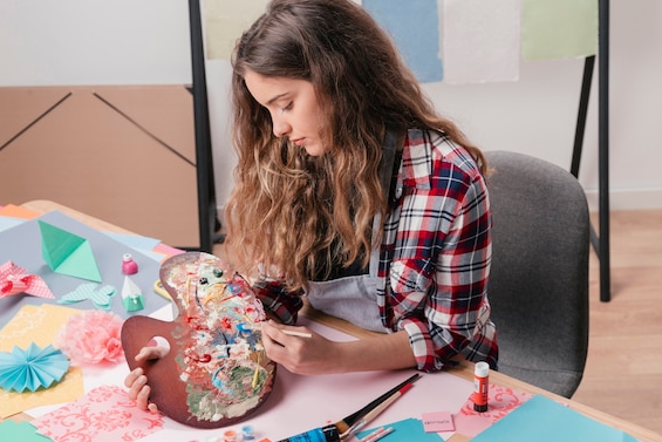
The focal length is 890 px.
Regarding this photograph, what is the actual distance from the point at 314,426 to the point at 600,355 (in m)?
1.60

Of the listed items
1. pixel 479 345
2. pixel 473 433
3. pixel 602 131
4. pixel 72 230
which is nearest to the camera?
pixel 473 433

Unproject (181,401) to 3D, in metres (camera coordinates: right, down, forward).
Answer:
(-0.23, 0.27, 1.35)

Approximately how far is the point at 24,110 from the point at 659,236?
7.83 ft

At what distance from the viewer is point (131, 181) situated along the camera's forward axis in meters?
3.27

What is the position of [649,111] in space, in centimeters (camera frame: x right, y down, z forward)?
(120, -41, 336)

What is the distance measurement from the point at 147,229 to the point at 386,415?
214cm

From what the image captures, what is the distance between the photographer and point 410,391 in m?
1.39

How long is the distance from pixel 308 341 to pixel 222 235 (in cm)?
196

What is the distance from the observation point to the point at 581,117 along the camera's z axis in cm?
308

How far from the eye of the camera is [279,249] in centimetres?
155

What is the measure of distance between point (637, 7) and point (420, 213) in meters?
2.14

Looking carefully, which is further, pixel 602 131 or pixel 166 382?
pixel 602 131

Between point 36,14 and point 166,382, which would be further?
point 36,14

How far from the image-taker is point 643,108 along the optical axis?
3353 mm

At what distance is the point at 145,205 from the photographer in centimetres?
329

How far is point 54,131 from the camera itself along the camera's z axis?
127 inches

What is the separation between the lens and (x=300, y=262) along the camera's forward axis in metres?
1.56

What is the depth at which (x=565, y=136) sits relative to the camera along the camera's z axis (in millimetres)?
3341

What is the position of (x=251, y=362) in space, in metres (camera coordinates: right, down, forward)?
(-0.12, 0.22, 1.38)

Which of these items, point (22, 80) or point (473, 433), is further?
point (22, 80)

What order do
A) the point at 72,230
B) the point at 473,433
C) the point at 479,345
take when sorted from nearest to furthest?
the point at 473,433
the point at 479,345
the point at 72,230

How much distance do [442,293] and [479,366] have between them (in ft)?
0.58
